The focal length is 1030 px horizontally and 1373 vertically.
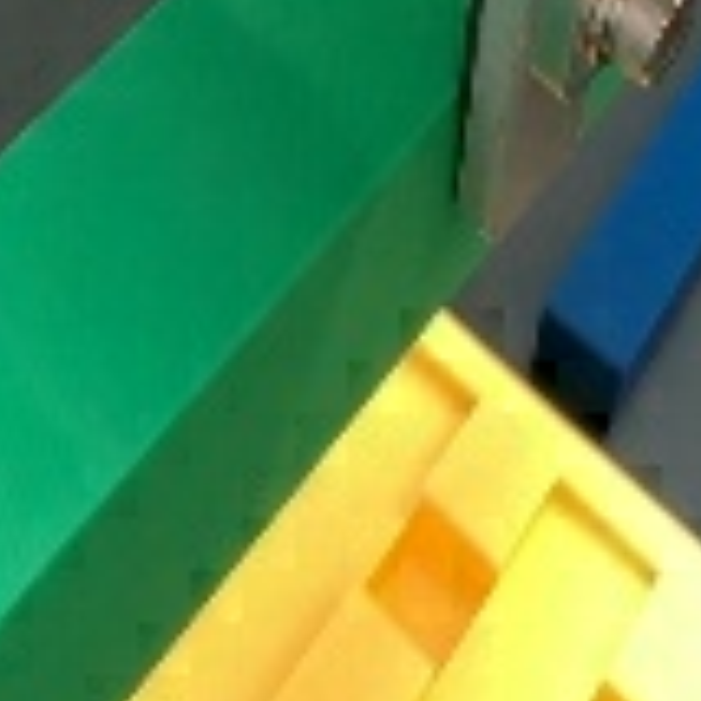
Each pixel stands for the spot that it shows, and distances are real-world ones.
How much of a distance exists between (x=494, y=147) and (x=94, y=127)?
52 mm

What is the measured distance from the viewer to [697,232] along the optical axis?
1.341 ft

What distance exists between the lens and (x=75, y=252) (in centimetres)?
12.6

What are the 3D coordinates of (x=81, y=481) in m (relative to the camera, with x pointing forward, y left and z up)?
(0.114, 0.030, -0.011)

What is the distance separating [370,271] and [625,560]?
0.759 ft

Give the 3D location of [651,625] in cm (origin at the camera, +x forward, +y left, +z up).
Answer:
(32.8, -9.4, -6.4)

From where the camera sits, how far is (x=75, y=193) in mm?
129

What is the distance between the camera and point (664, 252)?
40.5cm

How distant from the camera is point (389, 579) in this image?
1.178ft

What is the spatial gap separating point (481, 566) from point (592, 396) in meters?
0.090

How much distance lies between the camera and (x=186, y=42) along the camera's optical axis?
14.0 cm

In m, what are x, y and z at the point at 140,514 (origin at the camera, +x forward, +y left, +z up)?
(0.121, 0.025, -0.014)

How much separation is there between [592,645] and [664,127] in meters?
0.178

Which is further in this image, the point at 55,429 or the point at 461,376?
the point at 461,376

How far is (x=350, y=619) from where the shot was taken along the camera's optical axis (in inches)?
13.00

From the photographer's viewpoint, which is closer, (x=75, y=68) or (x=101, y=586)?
(x=101, y=586)

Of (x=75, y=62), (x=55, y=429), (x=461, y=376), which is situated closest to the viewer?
(x=55, y=429)

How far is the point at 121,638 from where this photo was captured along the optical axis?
0.431ft

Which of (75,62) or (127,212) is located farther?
(75,62)

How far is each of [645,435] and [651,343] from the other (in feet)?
0.092

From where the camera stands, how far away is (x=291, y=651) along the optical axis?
337mm

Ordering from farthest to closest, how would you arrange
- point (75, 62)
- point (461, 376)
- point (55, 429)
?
1. point (75, 62)
2. point (461, 376)
3. point (55, 429)

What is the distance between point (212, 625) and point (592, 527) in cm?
12.8
